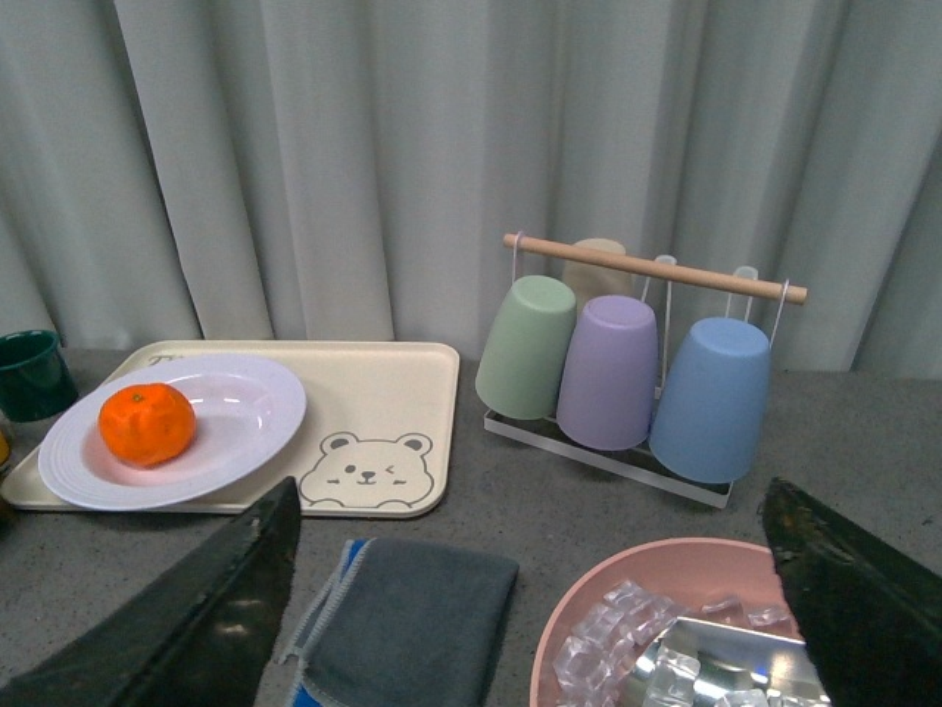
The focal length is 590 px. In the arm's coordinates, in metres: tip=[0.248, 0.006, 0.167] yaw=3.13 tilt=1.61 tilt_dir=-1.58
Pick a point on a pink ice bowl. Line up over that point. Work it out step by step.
Pink ice bowl: pixel (589, 610)
Spot straight below the gripper: below the picture
Offset right in the picture: about 0.048 m
Offset up in the picture: about 0.135 m
Picture right, in the arm's axes = (cos(yaw), sin(yaw)) = (cos(3.13), sin(3.13)) = (-1.000, 0.012)
Picture up, in the arm's axes = (-sin(yaw), cos(yaw)) = (-0.012, -1.000)
Move = offset right * picture right + offset up * picture up = 0.048 * (-1.000, 0.012) + 0.135 * (-0.012, -1.000) = (-0.050, -0.134) m
Goal = tip + move = (0.248, 0.006) + (-0.050, -0.134) = (0.198, -0.128) m
Length of the move = sqrt((-0.050)^2 + (-0.134)^2) = 0.143 m
Lined up before the move (within 0.02 m)? 0.143 >= 0.02, so no
